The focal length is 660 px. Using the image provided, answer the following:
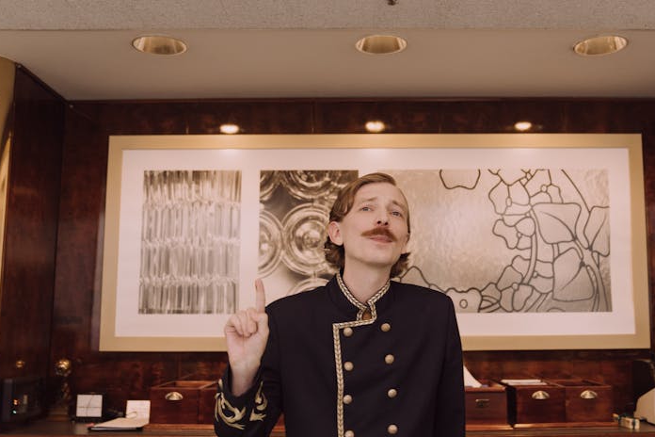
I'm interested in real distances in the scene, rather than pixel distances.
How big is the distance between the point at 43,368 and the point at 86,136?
1.46 meters

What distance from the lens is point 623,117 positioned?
13.5 ft

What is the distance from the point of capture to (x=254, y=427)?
1.69 m

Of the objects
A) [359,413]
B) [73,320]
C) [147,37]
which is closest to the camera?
[359,413]

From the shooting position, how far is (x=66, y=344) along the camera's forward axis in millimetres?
4111

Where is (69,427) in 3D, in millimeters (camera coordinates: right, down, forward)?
(-1419, 1149, 3703)

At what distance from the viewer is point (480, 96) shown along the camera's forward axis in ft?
13.6

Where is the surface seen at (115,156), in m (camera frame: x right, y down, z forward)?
(-1.33, -0.39, 4.22)

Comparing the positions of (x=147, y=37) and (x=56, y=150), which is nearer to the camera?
(x=147, y=37)

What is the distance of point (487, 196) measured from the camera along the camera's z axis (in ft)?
13.2

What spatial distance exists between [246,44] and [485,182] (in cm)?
166

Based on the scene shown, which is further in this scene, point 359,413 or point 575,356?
point 575,356

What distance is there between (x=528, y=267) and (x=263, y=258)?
162cm

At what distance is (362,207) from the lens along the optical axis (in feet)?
6.12

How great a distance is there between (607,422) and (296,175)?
7.52ft

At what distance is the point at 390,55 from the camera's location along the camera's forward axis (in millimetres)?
3543

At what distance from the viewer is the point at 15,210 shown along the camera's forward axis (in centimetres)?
376

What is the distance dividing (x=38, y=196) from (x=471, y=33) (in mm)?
2666

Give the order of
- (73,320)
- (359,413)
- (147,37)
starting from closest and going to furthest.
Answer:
(359,413)
(147,37)
(73,320)

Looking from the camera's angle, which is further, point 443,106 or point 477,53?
point 443,106

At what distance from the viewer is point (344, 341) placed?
5.88 feet

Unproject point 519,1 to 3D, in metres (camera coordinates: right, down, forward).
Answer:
(0.69, -0.77, 2.30)

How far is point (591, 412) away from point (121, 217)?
2995 mm
